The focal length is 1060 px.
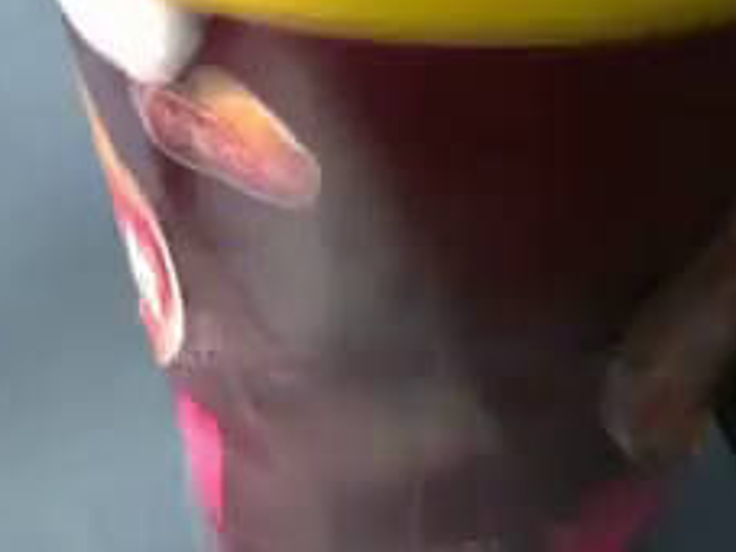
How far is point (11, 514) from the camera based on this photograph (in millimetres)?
268

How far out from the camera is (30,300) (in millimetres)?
306

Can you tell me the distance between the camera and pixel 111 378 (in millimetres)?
293

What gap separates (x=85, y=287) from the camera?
1.012 ft

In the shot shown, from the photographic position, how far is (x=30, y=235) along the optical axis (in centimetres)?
31.9

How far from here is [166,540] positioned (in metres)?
0.268
